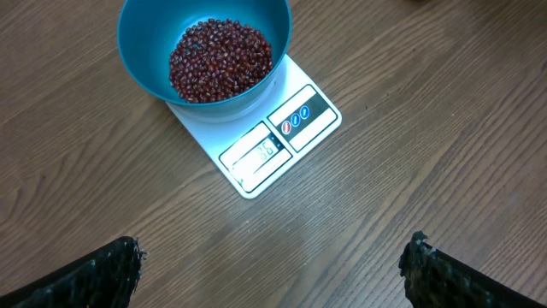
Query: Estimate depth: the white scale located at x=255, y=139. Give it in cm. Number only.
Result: 32.5
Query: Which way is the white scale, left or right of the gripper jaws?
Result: left
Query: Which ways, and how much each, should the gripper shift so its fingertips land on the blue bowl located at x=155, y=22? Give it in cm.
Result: left 13.3 / up 6.9 / forward 26.7
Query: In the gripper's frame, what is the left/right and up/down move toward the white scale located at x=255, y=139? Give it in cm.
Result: left 2.3 / down 5.5
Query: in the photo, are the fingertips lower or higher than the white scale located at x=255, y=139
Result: lower
